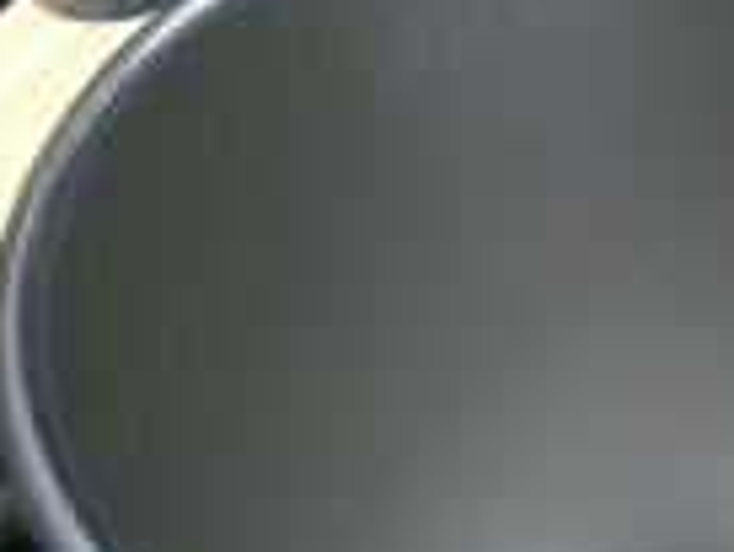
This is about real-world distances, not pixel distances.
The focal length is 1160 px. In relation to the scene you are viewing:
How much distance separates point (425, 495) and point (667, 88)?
0.04m

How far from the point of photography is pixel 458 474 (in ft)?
0.37

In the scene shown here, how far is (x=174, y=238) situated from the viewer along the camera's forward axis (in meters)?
0.08

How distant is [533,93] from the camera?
100 millimetres

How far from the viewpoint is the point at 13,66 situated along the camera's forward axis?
0.28 metres

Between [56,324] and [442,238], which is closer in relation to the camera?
[56,324]

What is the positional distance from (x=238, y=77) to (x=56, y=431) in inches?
1.36

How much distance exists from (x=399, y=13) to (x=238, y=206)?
0.02 m

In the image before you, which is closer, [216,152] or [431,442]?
[216,152]

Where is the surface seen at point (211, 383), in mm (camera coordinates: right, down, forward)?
(-11, 8, 87)

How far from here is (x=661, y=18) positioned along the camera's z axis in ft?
0.32

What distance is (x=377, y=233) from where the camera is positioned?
0.10 meters

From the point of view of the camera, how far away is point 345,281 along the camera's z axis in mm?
99

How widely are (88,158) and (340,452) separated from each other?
0.04 meters

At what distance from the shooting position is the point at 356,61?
0.09m

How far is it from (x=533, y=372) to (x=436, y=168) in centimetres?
2.5

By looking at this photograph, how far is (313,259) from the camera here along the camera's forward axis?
0.316 feet

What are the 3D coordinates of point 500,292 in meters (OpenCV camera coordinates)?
(0.013, 0.001, 0.109)

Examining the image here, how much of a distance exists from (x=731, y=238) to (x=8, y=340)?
6.8cm

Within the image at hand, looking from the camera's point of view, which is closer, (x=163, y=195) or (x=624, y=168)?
(x=163, y=195)

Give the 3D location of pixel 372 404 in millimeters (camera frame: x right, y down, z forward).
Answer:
(1, 11, 105)
